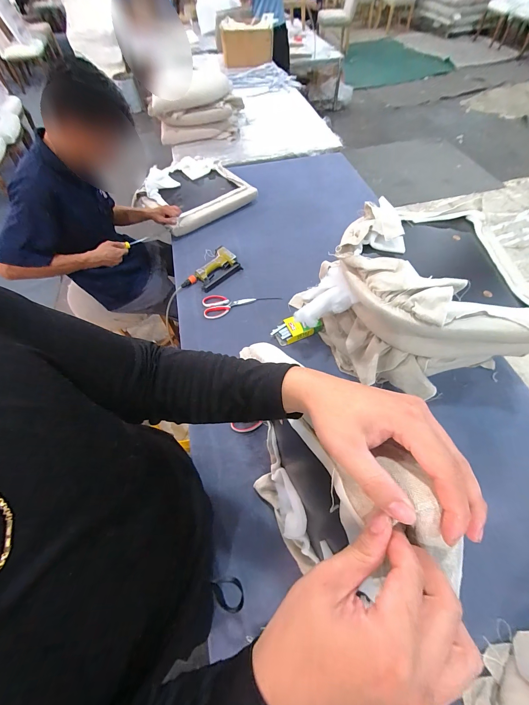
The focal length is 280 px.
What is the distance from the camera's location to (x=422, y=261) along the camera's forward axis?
0.788 m

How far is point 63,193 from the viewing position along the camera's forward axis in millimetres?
830

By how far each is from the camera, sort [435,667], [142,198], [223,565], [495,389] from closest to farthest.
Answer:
[435,667] < [223,565] < [495,389] < [142,198]

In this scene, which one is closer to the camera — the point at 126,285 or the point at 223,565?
the point at 223,565

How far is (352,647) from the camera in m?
0.166

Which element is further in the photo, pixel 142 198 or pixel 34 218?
pixel 142 198

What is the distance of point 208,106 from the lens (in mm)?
1701

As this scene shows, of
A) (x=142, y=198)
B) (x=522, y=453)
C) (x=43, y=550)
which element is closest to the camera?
(x=43, y=550)

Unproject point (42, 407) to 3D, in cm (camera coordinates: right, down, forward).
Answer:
(-17.7, 4.4, 22.6)

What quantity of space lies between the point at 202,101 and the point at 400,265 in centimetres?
185.3

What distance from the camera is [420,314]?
2.040 ft

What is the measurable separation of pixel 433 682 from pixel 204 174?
1.785m

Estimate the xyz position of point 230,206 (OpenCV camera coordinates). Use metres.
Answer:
(-0.161, -0.685, 1.330)

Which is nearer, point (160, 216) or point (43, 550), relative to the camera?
point (43, 550)

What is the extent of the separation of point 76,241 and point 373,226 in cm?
92.0

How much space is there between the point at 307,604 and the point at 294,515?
0.487m

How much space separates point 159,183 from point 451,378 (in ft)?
4.856

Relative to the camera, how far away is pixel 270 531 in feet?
2.180

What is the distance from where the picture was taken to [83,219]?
91.6 centimetres

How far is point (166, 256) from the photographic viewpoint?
142.8cm

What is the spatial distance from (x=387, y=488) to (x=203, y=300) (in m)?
0.938

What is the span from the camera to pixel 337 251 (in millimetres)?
722

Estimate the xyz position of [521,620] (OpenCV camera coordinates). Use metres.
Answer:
(0.525, 0.547, 0.578)
